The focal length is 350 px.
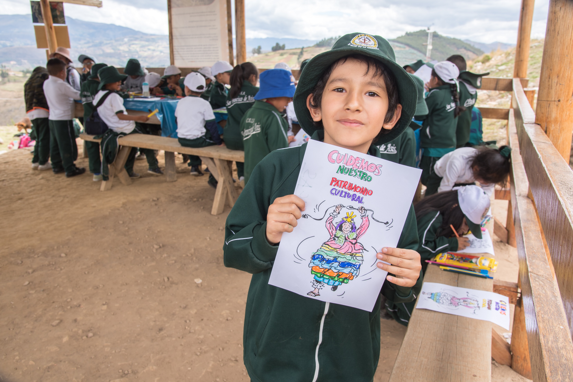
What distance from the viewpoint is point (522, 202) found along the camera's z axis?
6.93 ft

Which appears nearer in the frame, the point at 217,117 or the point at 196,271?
the point at 196,271

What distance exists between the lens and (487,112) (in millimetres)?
5352

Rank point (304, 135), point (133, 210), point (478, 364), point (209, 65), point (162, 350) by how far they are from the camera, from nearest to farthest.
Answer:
point (478, 364)
point (162, 350)
point (304, 135)
point (133, 210)
point (209, 65)

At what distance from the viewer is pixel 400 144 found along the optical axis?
2.67 m

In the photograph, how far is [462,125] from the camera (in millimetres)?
4617

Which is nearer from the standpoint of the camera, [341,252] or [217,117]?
[341,252]

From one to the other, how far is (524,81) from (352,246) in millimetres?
5735

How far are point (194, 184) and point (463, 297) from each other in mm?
4179

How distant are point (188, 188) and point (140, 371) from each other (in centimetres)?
329

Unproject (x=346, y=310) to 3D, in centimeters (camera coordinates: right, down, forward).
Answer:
(18, 36, 106)

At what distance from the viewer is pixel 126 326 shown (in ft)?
8.02

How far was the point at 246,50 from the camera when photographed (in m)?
6.42

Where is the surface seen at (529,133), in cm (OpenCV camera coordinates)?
(127, -30, 185)

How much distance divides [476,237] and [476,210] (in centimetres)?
25

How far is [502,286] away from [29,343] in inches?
120

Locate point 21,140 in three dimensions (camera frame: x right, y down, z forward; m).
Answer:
(-5.70, -1.09, 7.62)

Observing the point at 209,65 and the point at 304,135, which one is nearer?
the point at 304,135

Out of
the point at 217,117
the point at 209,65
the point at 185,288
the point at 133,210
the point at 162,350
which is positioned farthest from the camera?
the point at 209,65

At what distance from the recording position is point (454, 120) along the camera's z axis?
412 cm

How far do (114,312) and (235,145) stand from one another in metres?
2.41

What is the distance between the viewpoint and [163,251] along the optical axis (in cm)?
346

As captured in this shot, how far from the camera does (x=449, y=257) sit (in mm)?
2336
